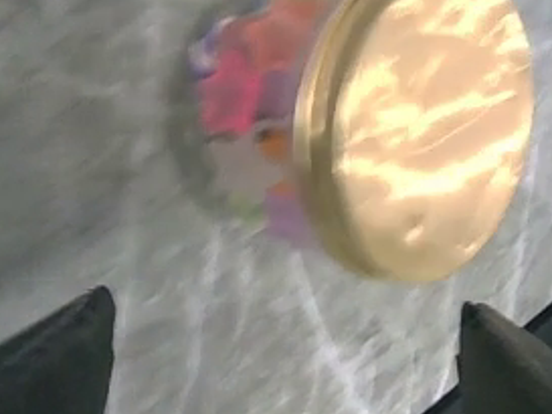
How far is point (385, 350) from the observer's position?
0.310 metres

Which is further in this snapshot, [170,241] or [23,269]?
[170,241]

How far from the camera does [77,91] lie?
0.207 m

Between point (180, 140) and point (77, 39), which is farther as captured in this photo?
point (180, 140)

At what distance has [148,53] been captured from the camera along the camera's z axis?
0.218 meters

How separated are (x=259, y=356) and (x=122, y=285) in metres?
0.061

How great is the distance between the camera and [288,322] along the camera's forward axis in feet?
0.889

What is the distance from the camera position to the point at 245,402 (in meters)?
0.265

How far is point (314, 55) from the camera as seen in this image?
178 mm

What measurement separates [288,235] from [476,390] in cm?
8.7

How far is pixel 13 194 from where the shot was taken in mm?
200

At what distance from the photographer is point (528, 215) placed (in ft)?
1.190

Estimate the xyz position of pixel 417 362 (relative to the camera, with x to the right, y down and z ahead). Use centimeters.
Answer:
(5.9, 6.5, 32.5)

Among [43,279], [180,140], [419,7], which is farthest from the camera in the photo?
[180,140]

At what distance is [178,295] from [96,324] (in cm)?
10.3

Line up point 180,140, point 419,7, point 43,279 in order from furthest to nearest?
point 180,140, point 43,279, point 419,7

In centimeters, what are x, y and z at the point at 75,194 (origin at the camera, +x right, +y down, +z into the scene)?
(-5.2, -0.3, 21.1)

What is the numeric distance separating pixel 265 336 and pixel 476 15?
125mm

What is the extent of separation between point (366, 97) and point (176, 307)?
0.312 ft

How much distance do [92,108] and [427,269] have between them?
0.320 feet

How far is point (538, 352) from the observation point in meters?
0.111

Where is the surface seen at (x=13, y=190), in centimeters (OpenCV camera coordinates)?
(-6.5, -0.4, 20.0)

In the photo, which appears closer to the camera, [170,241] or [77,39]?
[77,39]
